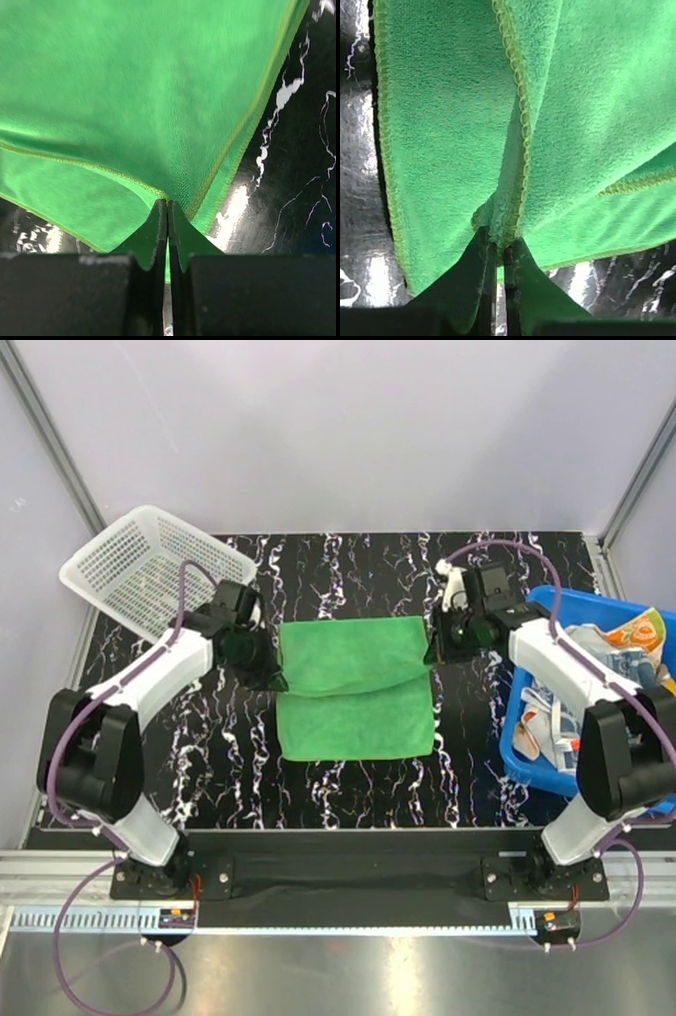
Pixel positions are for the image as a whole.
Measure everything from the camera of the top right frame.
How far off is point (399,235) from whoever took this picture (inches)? 9.0 inches
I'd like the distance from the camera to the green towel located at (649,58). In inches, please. 7.9 inches
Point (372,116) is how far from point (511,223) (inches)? 3.8 inches
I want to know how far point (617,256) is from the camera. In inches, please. 13.3 inches
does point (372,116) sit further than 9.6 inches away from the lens No
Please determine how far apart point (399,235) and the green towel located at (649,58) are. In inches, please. 6.1 inches
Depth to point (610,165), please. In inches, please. 6.6 inches
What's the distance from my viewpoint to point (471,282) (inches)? 3.6 inches
